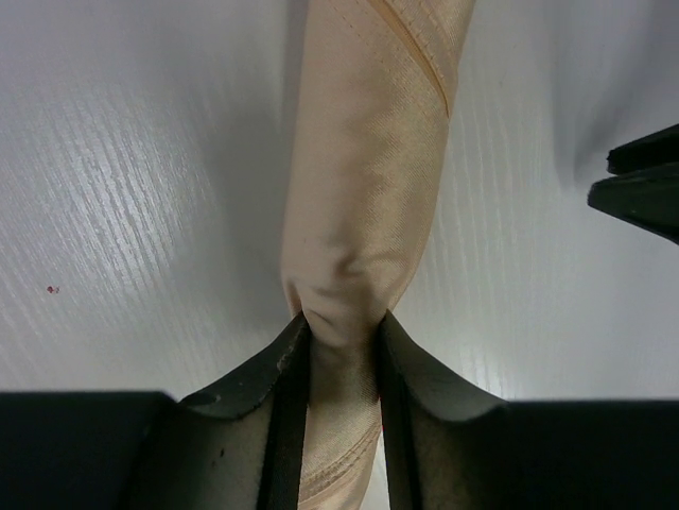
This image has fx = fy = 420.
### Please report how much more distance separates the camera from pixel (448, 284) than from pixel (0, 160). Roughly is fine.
6 cm.

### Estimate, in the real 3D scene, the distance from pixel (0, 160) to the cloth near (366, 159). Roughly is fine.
9 cm.

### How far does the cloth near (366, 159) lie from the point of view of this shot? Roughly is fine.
11 cm.

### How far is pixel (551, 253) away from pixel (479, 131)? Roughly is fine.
7 cm.

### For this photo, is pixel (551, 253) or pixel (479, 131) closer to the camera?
Pixel (479, 131).

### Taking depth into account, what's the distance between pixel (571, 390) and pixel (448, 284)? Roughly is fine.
11 cm.

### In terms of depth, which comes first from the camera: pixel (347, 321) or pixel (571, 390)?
Pixel (347, 321).

